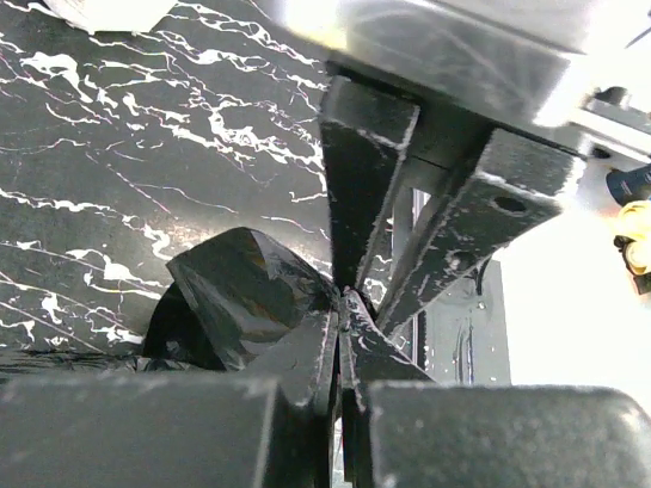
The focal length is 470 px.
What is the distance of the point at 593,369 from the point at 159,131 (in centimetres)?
58.7

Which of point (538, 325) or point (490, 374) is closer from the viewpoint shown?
point (490, 374)

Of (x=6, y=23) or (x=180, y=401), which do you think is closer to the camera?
(x=180, y=401)

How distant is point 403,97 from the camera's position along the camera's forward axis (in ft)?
0.343

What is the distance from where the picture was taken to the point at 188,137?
433 millimetres

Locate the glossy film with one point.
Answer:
(239, 296)

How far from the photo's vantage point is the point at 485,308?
0.530 metres

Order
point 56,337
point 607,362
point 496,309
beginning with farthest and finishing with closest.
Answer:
point 607,362, point 496,309, point 56,337

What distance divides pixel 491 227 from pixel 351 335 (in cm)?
4.7

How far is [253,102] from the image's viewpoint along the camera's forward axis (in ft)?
1.591

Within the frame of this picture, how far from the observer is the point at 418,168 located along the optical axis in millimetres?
149

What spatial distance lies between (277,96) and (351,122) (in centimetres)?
42.5

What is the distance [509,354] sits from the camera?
526 millimetres

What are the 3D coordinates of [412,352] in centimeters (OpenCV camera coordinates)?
(9.1, 11.3, 48.2)

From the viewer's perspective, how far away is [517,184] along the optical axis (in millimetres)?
100

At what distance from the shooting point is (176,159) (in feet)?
1.376

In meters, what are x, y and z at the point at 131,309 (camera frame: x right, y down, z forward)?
(-0.146, 0.050, 0.357)

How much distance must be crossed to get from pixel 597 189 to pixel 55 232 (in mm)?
783
